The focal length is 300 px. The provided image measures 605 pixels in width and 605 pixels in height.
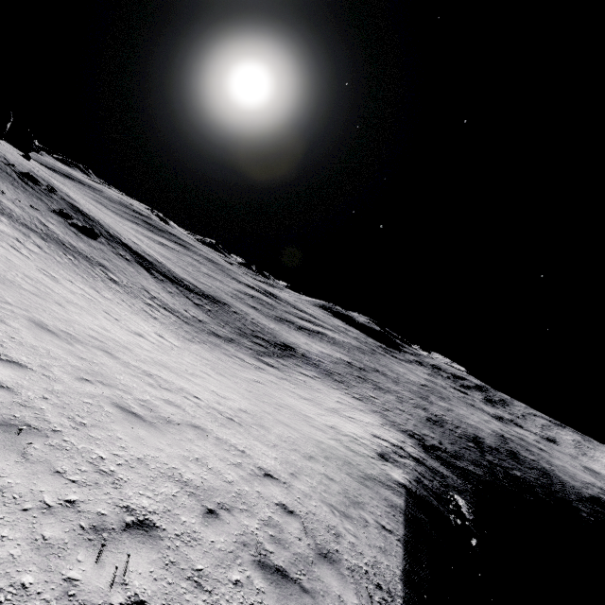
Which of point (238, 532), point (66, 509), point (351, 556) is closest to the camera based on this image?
point (66, 509)

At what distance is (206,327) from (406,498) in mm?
24244

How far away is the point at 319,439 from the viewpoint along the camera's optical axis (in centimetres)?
1485

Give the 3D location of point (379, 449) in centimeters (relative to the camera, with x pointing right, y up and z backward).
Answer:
(521, -995, -2047)

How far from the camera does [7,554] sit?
2.66 m

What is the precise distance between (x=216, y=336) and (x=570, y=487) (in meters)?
57.0

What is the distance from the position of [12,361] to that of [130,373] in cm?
332

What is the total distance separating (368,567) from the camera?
6.68m

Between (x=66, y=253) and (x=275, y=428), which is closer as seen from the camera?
(x=275, y=428)

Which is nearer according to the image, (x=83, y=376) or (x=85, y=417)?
(x=85, y=417)

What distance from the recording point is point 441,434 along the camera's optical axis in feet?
134

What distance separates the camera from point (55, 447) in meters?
4.18

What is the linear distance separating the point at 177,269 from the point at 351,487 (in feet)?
155

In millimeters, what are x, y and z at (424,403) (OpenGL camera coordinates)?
(22157, -18221, -54750)

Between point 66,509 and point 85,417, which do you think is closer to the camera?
point 66,509

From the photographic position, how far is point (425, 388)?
73.5 meters

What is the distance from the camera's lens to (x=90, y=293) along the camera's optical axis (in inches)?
685

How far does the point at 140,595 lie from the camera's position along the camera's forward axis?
3.09 metres

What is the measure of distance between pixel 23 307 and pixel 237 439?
731cm

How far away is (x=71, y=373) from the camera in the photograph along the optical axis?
6.57 metres

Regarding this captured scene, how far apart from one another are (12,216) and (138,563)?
88.4ft

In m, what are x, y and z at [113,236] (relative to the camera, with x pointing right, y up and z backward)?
(-24.59, 8.57, -39.44)

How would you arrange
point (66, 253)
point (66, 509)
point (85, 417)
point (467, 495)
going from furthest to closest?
point (467, 495)
point (66, 253)
point (85, 417)
point (66, 509)
